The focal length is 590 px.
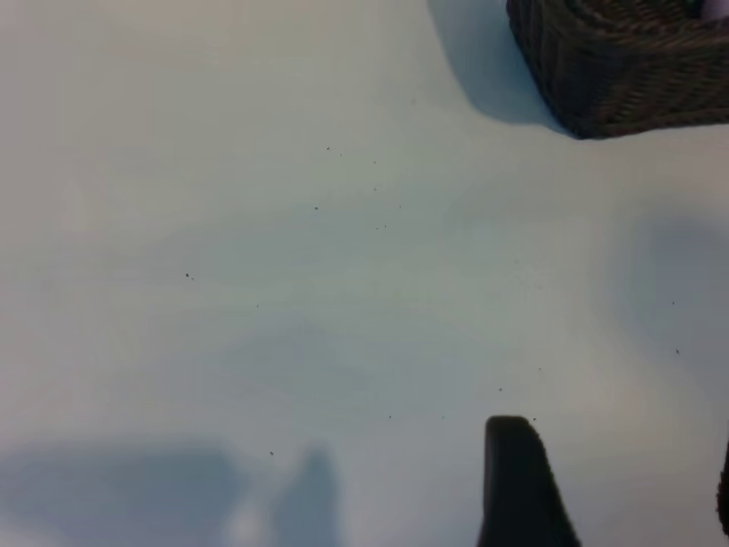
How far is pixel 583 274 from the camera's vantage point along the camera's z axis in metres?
0.369

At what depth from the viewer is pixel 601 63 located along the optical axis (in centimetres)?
33.9

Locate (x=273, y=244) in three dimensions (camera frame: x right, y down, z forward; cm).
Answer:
(-6.2, -0.9, 37.6)

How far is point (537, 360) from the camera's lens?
34.5 centimetres

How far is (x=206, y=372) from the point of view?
340mm

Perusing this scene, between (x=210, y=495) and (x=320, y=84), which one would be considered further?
(x=320, y=84)

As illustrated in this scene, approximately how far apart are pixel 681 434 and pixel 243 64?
380mm

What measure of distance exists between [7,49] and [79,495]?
0.335 metres

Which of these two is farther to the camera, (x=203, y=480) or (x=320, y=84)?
(x=320, y=84)

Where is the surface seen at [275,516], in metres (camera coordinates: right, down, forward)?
(-0.050, 0.134, 0.308)

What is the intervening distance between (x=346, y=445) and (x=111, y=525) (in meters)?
0.127

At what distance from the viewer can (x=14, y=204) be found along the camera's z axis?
15.30 inches

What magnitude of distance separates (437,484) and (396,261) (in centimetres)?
13.3

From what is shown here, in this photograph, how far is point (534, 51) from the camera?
1.334 feet

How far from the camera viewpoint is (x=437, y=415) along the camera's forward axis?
0.330 m

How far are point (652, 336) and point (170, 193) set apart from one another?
31.6 cm

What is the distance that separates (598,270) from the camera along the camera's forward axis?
37.0 cm

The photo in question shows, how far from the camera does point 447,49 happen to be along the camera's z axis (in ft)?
1.484

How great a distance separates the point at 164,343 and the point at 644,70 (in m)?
0.321

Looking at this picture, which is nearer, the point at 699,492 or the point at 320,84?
the point at 699,492

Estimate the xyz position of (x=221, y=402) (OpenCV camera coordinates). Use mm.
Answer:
(-85, 81, 333)
